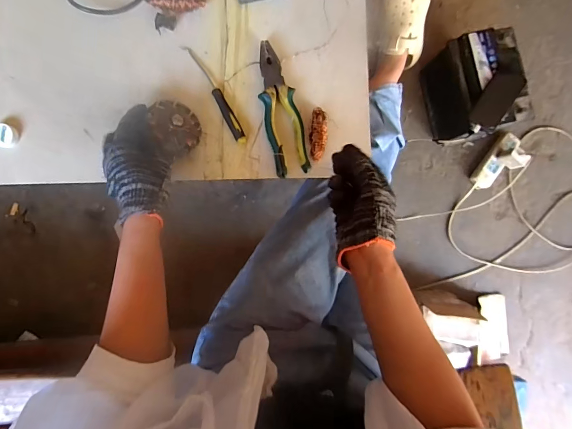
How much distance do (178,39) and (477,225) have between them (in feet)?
2.92

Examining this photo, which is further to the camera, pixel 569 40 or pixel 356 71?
pixel 569 40

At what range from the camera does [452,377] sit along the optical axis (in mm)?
360

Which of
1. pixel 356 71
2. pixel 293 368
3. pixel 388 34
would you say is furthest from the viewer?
pixel 388 34

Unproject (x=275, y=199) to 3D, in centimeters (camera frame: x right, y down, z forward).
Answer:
(-3.0, -4.0, 93.5)

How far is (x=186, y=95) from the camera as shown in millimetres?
489

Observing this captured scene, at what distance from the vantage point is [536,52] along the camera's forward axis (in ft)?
3.30

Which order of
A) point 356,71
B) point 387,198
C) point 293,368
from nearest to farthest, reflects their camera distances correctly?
1. point 387,198
2. point 293,368
3. point 356,71

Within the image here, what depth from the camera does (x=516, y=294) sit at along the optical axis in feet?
3.18

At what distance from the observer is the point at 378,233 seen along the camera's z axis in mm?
371

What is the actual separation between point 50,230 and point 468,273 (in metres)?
1.15

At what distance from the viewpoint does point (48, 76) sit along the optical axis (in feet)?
1.59

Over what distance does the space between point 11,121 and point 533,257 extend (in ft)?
4.00

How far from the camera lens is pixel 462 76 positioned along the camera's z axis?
80.6 cm

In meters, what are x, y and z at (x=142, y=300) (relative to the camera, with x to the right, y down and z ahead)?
(-0.169, 0.102, 0.400)

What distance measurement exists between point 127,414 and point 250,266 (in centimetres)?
27.8

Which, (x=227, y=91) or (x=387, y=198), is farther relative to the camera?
(x=227, y=91)

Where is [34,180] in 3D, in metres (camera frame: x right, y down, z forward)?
(-0.350, -0.048, 0.469)

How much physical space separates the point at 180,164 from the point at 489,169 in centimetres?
85.7

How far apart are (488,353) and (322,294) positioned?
0.67 m

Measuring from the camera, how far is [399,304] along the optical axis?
0.37 m

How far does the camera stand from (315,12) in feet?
1.63

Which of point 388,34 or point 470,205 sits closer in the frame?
point 388,34
